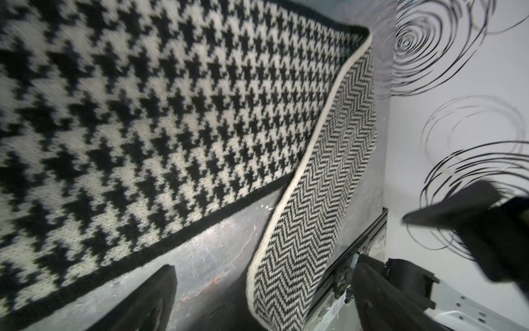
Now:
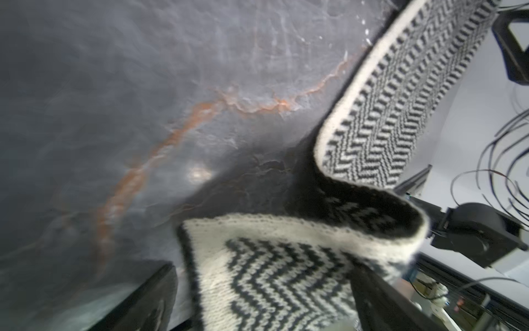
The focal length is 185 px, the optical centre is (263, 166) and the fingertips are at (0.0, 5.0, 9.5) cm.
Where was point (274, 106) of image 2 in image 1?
[210, 283]
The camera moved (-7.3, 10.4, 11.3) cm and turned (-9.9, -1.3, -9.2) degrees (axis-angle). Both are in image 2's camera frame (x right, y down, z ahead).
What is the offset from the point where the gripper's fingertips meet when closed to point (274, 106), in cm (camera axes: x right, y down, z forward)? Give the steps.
Same point in image 1: (210, 283)
Lens distortion: small, but non-square pixels can throw off triangulation
Depth by eye ≈ 10.5 cm
Right of the camera ≈ 0.7 cm
Down from the camera ≈ -3.2 cm
From the fingertips = (right, down, depth) - fingertips = (0.7, -3.2, 10.5) - (0.0, 5.0, 9.5) = (0.7, -8.2, 1.0) cm
Is that point where the fingertips would close? no
